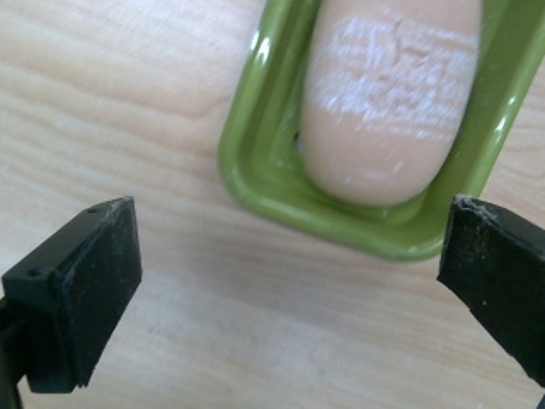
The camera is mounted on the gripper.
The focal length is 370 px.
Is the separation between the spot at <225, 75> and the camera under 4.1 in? nope
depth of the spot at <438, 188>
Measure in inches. 5.5
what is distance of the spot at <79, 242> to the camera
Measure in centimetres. 7.1
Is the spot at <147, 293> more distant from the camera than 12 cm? yep
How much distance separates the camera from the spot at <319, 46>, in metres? 0.121
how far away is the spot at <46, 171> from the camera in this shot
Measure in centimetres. 16.0
